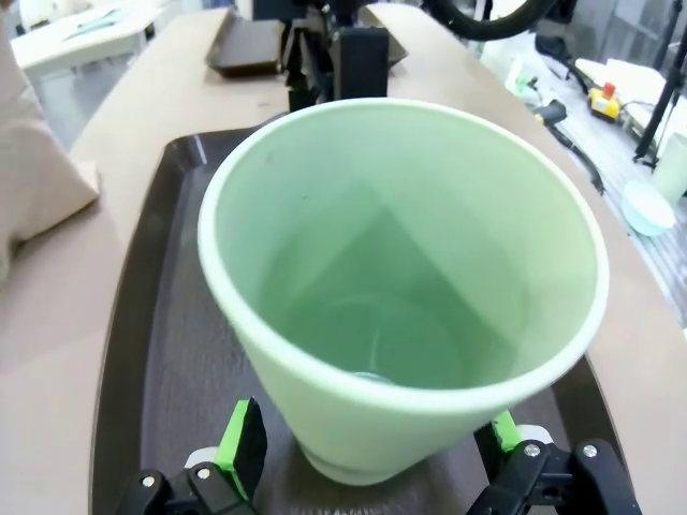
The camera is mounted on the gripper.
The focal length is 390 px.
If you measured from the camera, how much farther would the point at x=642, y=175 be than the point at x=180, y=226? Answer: Something like 37.3 centimetres.
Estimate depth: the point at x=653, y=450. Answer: That's 18.6 centimetres.
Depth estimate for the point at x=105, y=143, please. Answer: Depth: 37.7 centimetres.
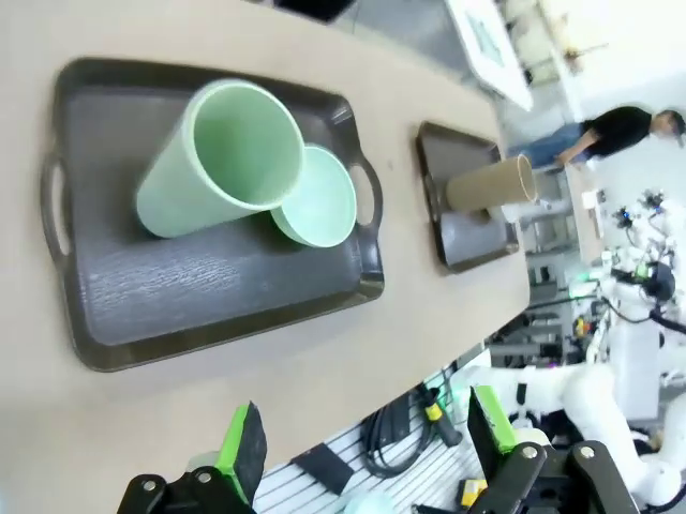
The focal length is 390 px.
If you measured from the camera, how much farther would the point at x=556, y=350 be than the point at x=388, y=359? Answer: Something like 155.3 centimetres.
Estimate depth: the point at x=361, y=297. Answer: That's 50.2 centimetres.
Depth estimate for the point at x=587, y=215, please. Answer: Depth: 206.8 centimetres.
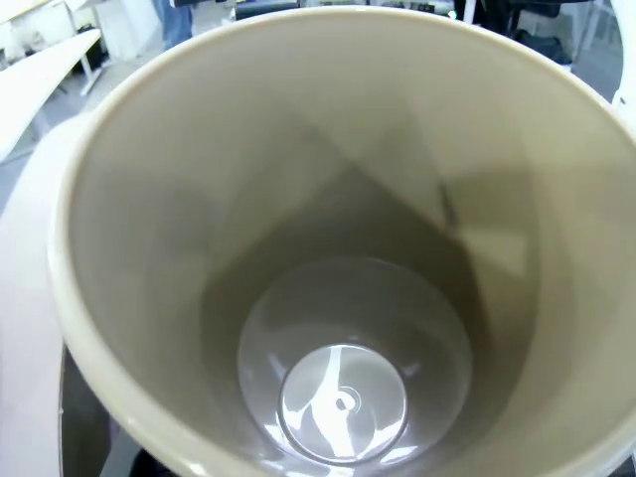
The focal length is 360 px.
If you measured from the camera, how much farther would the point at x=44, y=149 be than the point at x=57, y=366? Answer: Something like 16.8 centimetres.
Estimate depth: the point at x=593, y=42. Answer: That's 220.8 centimetres.
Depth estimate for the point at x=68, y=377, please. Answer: Depth: 15.2 centimetres.
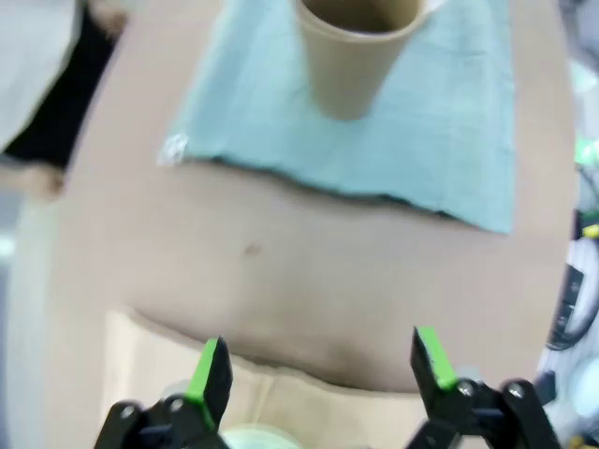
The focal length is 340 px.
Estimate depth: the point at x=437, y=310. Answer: That's 31.5 centimetres.
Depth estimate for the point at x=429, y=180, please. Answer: Depth: 32.3 centimetres.
